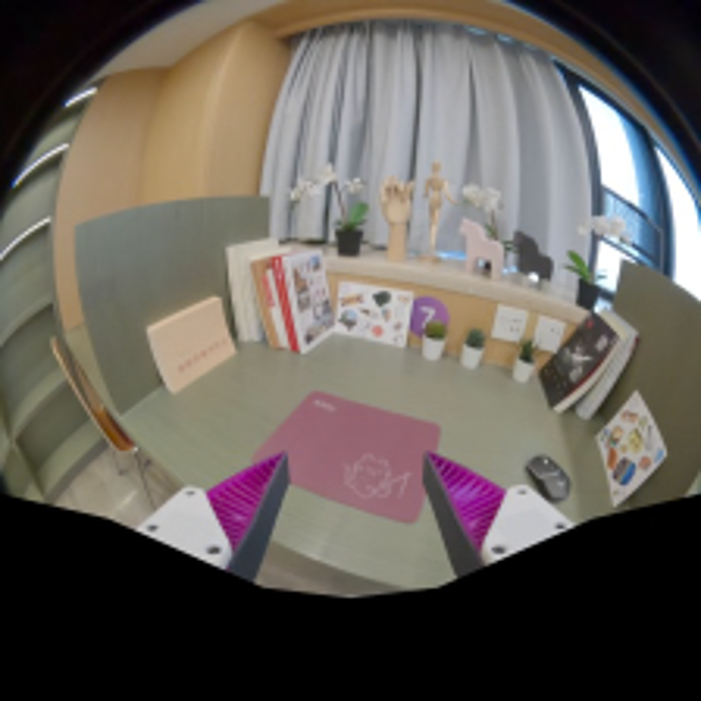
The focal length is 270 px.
The distance from the camera to the surface at (486, 298) is 624 mm.
The distance from the camera to the surface at (245, 411) is 480 mm.
The distance from the camera to the surface at (154, 273) is 447 mm.
The distance from the camera to the surface at (151, 408) is 449 mm.
The distance from the camera to the surface at (470, 217) is 898 mm.
The distance from the camera to the surface at (383, 311) is 737 mm.
